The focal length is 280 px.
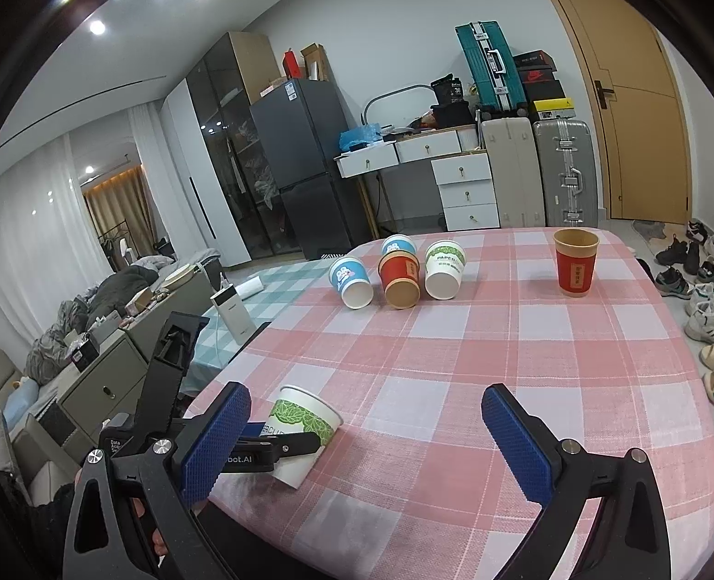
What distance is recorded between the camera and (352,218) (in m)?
2.259

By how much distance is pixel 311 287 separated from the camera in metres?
0.658

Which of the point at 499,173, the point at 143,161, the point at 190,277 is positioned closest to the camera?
the point at 190,277

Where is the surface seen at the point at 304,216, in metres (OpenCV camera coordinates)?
(-0.456, -0.642, 2.351)

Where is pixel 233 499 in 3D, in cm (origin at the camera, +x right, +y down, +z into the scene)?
(-14.2, 23.0, 22.7)

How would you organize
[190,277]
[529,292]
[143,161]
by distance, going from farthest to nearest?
[143,161], [190,277], [529,292]

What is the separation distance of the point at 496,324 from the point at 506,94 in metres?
1.711

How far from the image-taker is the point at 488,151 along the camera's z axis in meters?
1.458

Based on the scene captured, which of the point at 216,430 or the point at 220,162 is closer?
the point at 216,430

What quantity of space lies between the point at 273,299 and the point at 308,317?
1.561ft

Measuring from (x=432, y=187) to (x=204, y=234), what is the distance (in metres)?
2.921

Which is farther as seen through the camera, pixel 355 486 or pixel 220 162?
pixel 220 162

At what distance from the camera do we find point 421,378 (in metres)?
0.319

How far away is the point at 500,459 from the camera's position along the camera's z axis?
19.3 cm

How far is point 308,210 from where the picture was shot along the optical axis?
2305 mm

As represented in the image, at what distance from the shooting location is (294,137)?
199.1cm

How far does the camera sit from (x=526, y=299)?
375 mm

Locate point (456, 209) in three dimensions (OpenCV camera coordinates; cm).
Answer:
(66.8, -55.4, 177.7)

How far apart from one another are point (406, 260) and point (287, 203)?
213.5 centimetres

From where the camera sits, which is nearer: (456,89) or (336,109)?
(456,89)

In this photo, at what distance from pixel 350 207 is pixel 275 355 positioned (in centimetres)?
194.8

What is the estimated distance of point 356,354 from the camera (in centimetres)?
39.8

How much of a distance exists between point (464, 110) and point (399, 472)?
193.0cm
